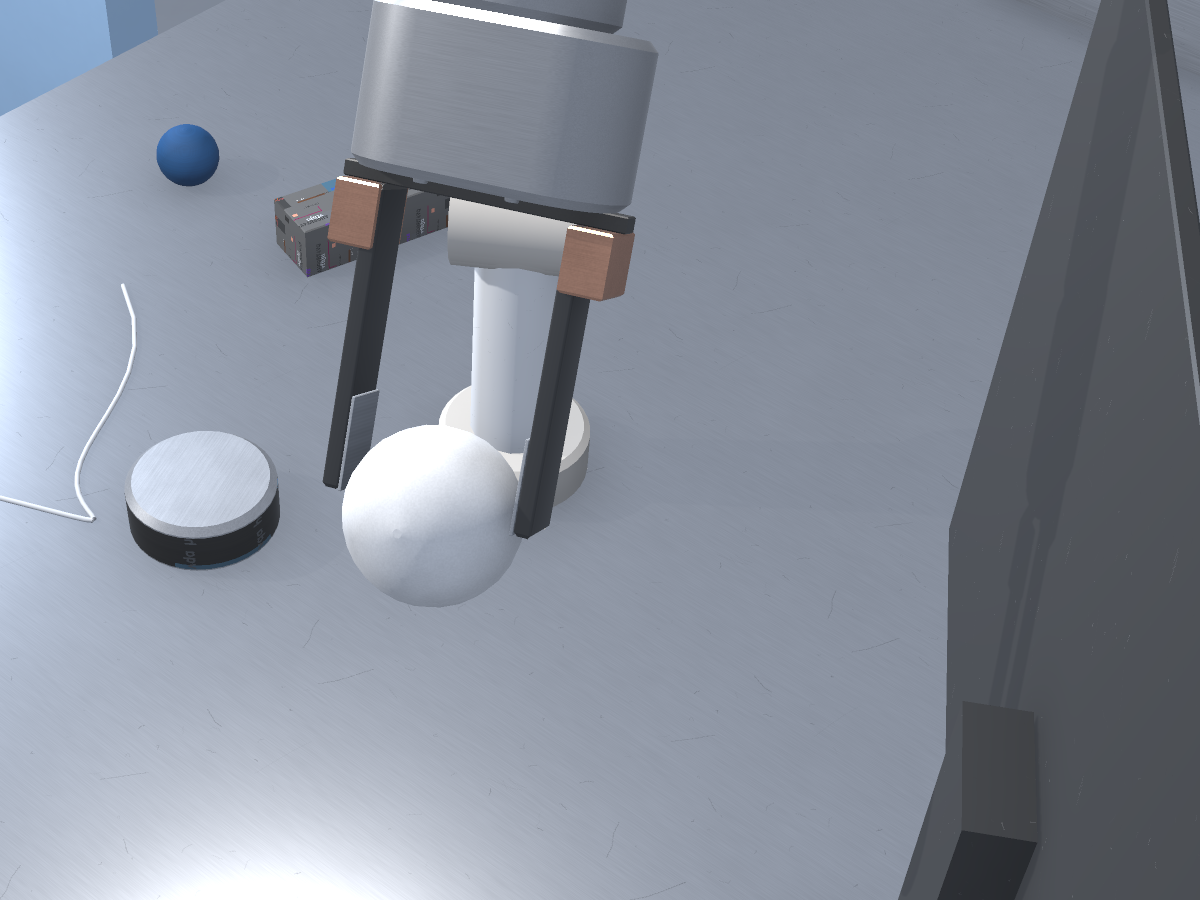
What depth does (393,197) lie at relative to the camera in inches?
26.15

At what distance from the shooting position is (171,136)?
50.10 inches

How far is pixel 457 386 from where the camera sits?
3.836 ft

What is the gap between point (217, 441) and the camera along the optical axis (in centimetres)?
106.9

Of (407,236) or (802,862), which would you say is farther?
(407,236)

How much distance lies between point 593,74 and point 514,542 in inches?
6.68

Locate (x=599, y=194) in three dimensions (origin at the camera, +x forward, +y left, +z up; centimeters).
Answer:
(62.5, 0.0, 8.6)

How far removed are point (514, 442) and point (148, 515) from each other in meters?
0.209

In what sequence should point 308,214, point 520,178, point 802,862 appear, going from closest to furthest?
point 520,178
point 802,862
point 308,214

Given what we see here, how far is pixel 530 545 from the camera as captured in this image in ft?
3.527

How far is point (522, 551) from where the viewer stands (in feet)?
3.515

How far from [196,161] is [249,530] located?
349 mm

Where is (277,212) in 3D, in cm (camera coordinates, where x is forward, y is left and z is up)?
(123.7, 21.5, 15.8)

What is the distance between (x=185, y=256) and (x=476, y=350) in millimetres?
297

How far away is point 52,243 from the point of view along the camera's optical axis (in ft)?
4.081

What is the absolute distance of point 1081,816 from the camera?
1.840 ft

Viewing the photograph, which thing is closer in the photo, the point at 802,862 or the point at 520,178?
the point at 520,178

